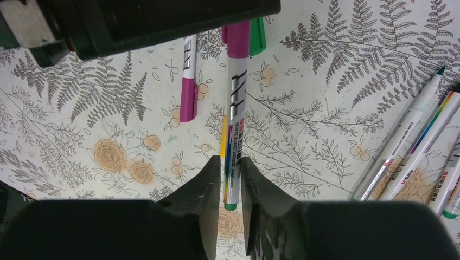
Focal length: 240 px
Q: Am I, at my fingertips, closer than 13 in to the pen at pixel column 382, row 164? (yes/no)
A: Yes
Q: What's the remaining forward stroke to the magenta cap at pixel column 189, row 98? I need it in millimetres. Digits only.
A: 80
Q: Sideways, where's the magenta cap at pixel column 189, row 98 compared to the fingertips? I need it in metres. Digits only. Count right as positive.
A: -0.039
